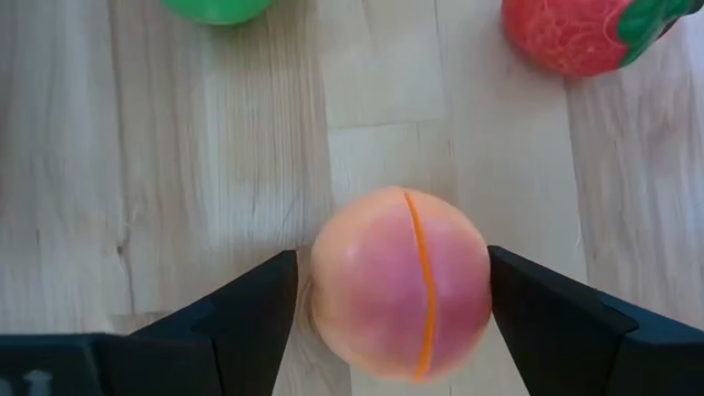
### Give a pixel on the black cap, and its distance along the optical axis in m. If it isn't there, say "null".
null

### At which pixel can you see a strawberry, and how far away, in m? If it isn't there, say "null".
(572, 34), 0.105 m

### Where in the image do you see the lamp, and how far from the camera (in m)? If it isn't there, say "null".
null

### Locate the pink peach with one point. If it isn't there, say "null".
(398, 285)

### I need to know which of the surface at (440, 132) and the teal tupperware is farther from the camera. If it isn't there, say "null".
null

